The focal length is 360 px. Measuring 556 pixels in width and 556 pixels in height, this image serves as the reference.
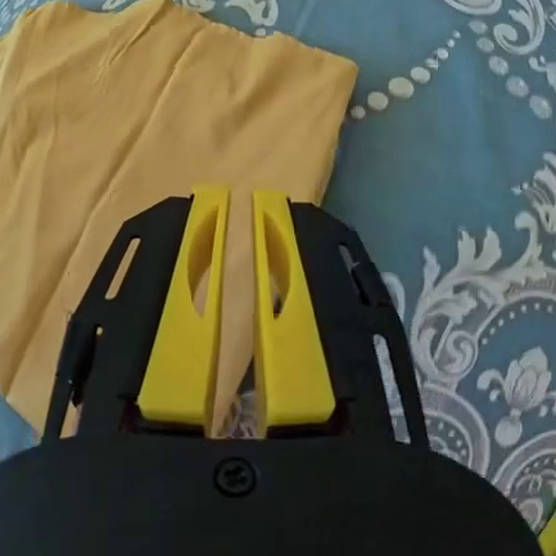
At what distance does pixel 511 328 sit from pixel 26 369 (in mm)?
399

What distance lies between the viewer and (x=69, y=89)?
0.314m

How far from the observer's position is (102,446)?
5.2cm

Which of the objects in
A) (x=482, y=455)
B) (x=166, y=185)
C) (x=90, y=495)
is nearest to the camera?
(x=90, y=495)

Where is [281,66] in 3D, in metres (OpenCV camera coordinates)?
(0.007, -0.184, 0.280)

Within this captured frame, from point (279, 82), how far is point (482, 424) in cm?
30.9

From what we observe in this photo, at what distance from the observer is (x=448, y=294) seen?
0.795 ft

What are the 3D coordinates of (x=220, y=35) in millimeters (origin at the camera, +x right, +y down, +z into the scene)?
(-54, -240, 301)

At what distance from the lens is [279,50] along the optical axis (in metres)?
0.284

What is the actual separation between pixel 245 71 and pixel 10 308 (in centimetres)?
32.4

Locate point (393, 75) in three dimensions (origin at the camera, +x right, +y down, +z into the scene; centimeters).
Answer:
(10.7, -17.1, 27.5)

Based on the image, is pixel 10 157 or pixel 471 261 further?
pixel 10 157

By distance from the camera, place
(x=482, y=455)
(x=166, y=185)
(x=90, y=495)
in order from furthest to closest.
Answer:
(x=166, y=185), (x=482, y=455), (x=90, y=495)

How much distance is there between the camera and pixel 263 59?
28.8 cm

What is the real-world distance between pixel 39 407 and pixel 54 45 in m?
0.420

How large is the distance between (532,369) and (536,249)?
0.084m

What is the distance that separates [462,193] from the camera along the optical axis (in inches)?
9.80

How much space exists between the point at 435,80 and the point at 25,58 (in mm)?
488

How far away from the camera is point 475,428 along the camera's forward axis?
0.227 m

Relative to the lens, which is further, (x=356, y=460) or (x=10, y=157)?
(x=10, y=157)

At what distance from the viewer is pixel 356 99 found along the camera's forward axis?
0.915ft

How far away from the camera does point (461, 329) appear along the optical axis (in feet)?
0.782
